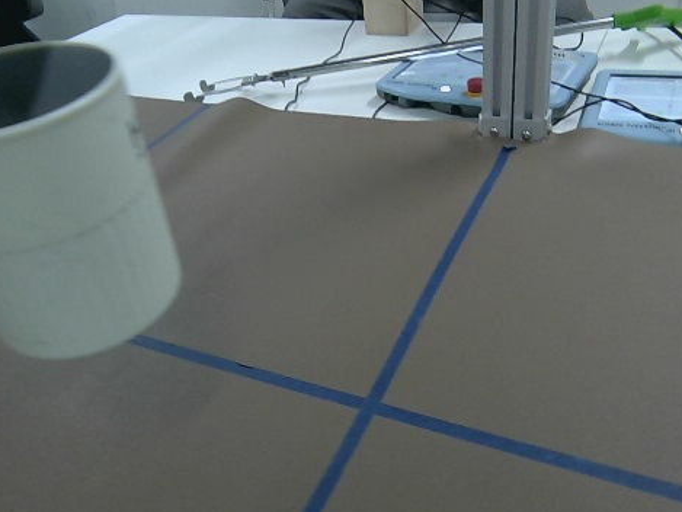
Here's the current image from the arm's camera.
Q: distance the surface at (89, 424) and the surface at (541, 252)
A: 350 millimeters
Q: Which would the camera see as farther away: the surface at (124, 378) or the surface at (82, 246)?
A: The surface at (124, 378)
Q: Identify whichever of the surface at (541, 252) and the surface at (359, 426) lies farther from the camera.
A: The surface at (541, 252)
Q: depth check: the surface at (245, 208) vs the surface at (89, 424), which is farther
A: The surface at (245, 208)
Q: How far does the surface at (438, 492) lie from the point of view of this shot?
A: 362 millimeters
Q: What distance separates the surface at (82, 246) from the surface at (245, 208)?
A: 369 millimeters
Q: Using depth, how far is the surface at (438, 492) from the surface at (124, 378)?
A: 227 millimeters
